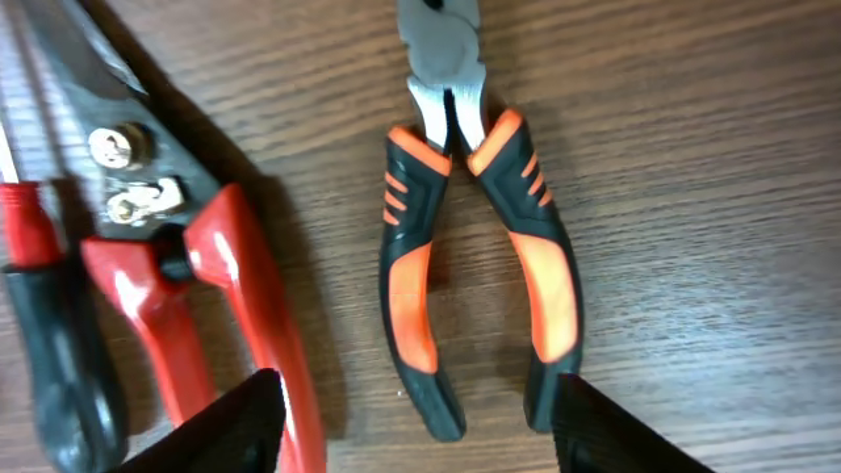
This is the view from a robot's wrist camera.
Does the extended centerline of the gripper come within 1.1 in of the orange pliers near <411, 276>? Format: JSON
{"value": true}
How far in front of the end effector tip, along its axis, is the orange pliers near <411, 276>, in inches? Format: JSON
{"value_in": 0.9}
